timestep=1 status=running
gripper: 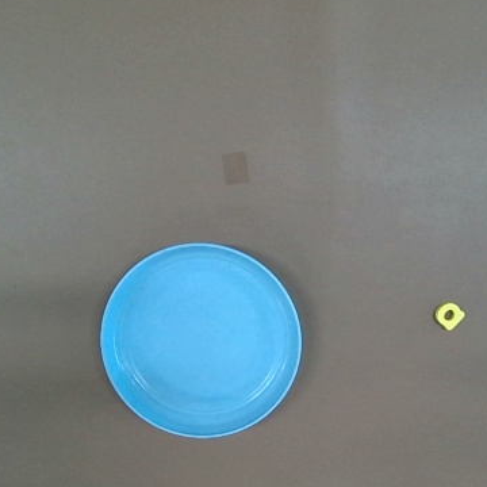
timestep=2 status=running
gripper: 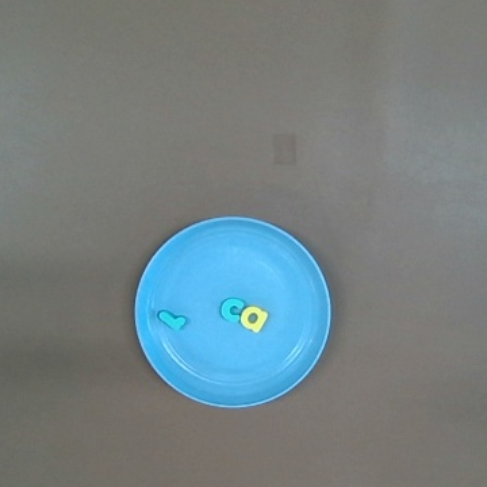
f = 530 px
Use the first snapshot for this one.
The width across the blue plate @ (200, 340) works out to 19.9 cm.
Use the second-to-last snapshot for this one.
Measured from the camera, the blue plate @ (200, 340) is 53.5 cm away.
